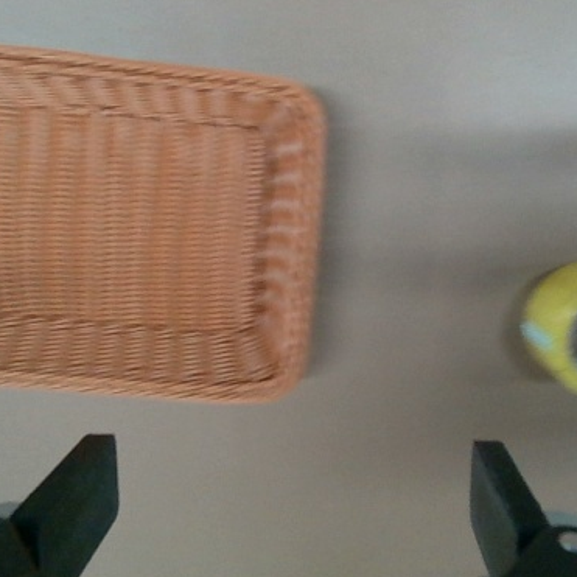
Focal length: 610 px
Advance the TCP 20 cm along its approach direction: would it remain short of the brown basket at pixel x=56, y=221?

Yep

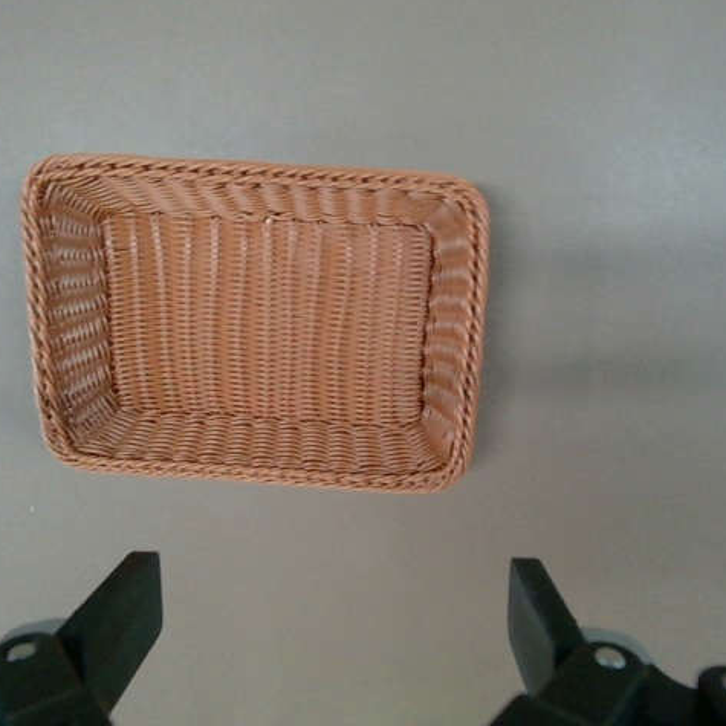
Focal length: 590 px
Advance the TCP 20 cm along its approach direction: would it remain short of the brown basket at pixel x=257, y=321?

Yep

